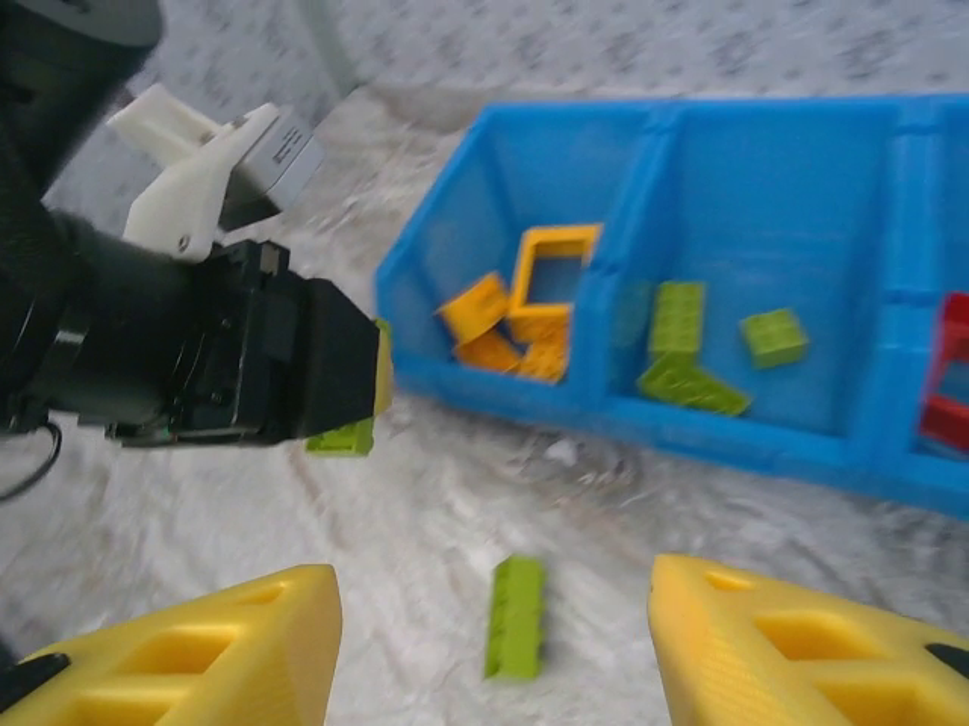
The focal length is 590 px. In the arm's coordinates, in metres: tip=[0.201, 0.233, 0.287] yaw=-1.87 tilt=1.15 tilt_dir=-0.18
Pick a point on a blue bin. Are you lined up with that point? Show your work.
Blue bin: at (757, 198)
Going straight down, the gripper lands: below the picture
Gap right in the picture ≈ 0.154 m
Gap up in the picture ≈ 0.347 m
Picture right, in the arm's axes = (cos(yaw), sin(yaw)) = (cos(-1.87), sin(-1.87)) = (-0.295, -0.956)
Picture up, in the arm's axes = (-sin(yaw), cos(yaw)) = (0.956, -0.295)
Move = gap right * picture right + gap up * picture up = 0.154 * (-0.295, -0.956) + 0.347 * (0.956, -0.295) = (0.286, -0.250) m
Target = tip + move = (0.201, 0.233) + (0.286, -0.250) = (0.487, -0.017) m
Length of the move = sqrt(0.286^2 + (-0.250)^2) = 0.380 m
Lined up (within 0.02 m)? 0.380 >= 0.02, so no
